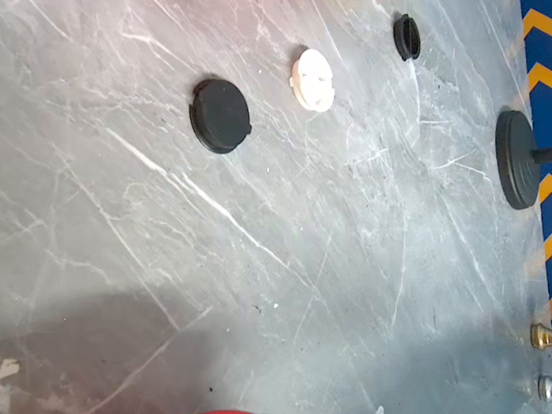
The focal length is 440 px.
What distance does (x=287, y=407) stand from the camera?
0.245m

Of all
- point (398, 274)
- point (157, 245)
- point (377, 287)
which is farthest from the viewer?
point (398, 274)

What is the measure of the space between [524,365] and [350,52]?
43.7 centimetres

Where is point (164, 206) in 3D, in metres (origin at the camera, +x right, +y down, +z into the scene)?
(-0.051, 0.000, 0.196)

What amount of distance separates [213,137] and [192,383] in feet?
0.355

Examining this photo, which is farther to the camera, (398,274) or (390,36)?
(390,36)

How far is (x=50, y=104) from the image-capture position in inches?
6.36

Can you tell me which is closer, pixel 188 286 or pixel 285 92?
pixel 188 286

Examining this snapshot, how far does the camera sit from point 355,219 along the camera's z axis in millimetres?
312

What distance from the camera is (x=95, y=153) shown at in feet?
0.568

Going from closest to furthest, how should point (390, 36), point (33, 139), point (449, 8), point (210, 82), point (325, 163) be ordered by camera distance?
1. point (33, 139)
2. point (210, 82)
3. point (325, 163)
4. point (390, 36)
5. point (449, 8)

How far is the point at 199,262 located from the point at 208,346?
0.038m

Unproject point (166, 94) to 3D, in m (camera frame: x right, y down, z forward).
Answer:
(-0.052, -0.049, 0.202)

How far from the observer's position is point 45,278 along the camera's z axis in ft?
0.508

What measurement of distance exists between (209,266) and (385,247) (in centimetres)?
17.0

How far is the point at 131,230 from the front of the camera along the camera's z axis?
0.183 metres

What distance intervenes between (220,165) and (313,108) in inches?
3.28

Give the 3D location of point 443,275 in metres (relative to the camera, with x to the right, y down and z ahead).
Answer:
(0.145, 0.057, 0.409)

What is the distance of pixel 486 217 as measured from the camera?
0.509m

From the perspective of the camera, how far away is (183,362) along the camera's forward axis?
0.197m

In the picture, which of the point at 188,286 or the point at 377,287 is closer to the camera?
the point at 188,286

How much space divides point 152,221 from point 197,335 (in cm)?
5.5

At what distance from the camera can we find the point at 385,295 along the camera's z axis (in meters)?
0.333
